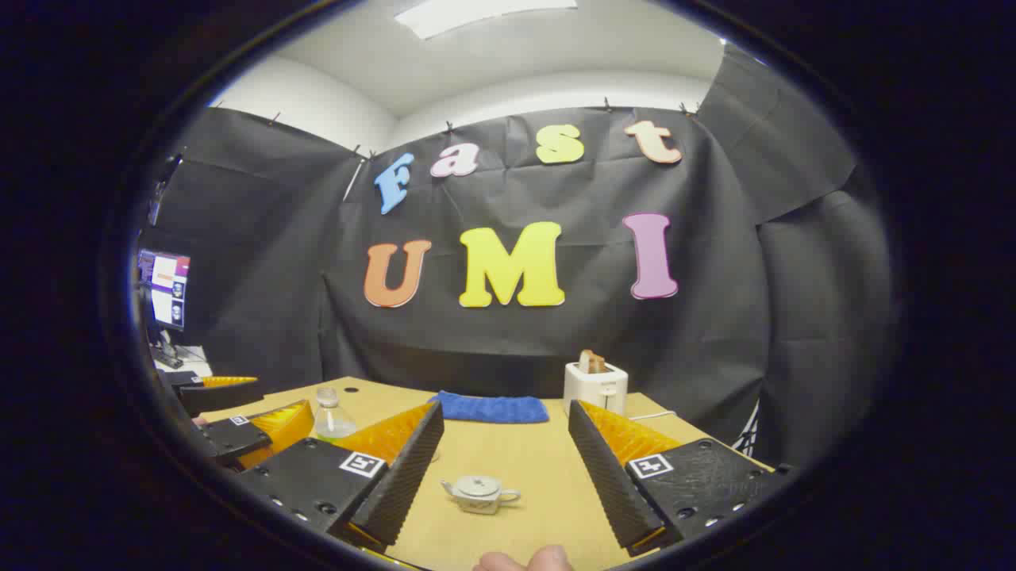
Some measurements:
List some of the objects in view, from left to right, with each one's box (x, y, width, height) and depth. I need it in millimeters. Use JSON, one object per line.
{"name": "clear plastic bottle", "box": [315, 387, 41, 56], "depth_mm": 212}
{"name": "orange letter", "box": [364, 240, 68, 68], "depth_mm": 960}
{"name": "blue letter", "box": [375, 153, 39, 62], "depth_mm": 1136}
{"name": "blue towel", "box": [428, 391, 120, 32], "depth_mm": 658}
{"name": "pink letter", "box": [430, 144, 49, 34], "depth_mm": 1069}
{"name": "yellow letter", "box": [460, 221, 105, 86], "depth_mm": 847}
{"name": "yellow letter", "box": [536, 125, 48, 38], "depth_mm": 962}
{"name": "white toaster", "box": [563, 362, 65, 54], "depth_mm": 505}
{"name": "purple letter", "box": [622, 213, 56, 86], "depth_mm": 683}
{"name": "orange letter", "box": [625, 121, 57, 42], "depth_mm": 815}

